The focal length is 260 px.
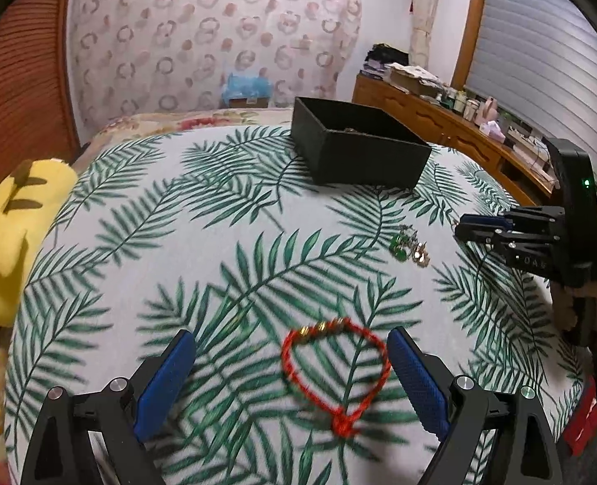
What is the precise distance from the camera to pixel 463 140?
3.850ft

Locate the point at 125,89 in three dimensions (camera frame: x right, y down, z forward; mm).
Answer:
(-1315, -1224, 1355)

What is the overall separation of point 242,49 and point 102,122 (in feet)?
4.136

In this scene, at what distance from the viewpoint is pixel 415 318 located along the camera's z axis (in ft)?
0.499

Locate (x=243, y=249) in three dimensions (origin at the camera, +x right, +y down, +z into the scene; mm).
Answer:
(-38, 5, 173)

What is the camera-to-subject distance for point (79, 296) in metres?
0.123

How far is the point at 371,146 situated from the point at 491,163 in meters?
1.308

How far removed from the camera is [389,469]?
0.272 feet

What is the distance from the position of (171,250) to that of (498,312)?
269 millimetres

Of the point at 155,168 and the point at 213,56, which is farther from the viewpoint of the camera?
the point at 213,56

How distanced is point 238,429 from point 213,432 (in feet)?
0.041

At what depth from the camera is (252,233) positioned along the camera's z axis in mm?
185

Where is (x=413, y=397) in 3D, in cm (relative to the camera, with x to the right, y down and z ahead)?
(4.6, 6.0, 8.0)

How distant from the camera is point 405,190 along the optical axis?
26.8 centimetres

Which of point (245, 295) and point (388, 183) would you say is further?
point (388, 183)

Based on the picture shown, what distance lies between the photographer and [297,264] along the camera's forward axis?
6.72 inches

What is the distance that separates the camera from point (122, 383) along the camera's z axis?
0.060 meters

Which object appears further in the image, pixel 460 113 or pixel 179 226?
pixel 460 113

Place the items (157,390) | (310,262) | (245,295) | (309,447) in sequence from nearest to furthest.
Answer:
(157,390) < (309,447) < (245,295) < (310,262)

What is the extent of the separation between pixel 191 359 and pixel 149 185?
185 mm

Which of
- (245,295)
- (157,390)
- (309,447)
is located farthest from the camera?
(245,295)

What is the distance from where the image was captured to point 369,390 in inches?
4.54

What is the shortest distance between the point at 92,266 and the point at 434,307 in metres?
0.253
